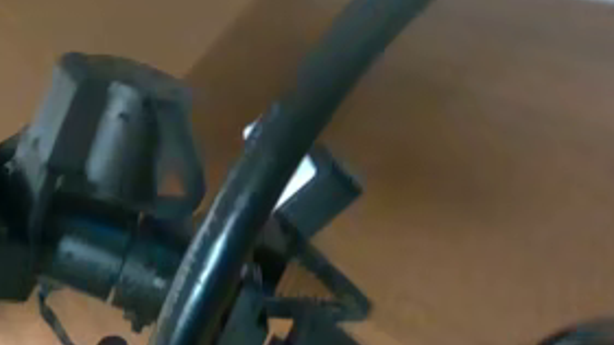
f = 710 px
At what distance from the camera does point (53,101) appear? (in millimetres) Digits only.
328
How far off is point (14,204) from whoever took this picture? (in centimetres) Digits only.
32.8
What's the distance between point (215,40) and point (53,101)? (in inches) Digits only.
31.9
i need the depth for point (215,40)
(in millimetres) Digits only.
1118
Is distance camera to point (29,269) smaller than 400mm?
Yes.
